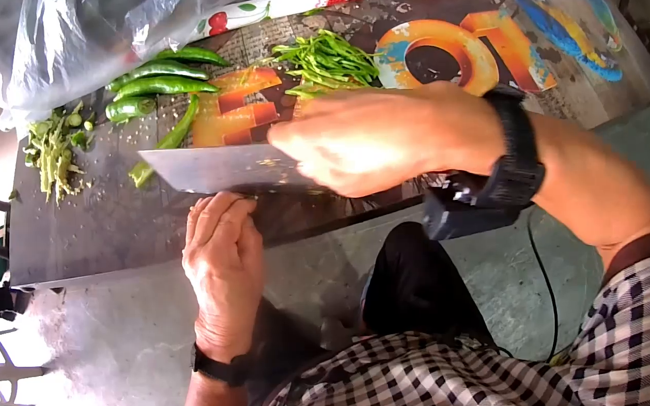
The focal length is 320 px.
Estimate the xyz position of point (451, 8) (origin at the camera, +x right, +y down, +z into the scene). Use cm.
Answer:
(18.2, -25.5, 34.6)

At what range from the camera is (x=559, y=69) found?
308mm

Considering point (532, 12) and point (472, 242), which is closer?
point (532, 12)

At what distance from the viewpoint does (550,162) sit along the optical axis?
0.140 metres

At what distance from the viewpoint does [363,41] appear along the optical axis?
1.116 ft

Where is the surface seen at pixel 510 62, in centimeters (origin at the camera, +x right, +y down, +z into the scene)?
(23.7, -16.3, 31.7)

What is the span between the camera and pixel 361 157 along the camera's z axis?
0.560 feet

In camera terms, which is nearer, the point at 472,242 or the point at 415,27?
the point at 415,27

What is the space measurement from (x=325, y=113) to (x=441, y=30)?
0.267 metres

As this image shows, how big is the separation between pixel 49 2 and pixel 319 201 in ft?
1.156

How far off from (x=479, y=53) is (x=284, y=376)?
533 mm

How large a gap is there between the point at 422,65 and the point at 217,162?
0.819 feet

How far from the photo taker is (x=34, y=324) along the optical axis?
39.91 inches

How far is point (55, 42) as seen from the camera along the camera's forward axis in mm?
215

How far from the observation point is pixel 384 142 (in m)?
0.160

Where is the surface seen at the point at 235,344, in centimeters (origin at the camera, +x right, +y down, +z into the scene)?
(-7.5, 12.8, 25.6)

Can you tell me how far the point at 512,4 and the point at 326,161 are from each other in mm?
415

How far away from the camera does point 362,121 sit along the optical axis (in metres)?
0.168

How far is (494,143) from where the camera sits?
0.471 feet

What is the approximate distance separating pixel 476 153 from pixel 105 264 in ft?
1.235
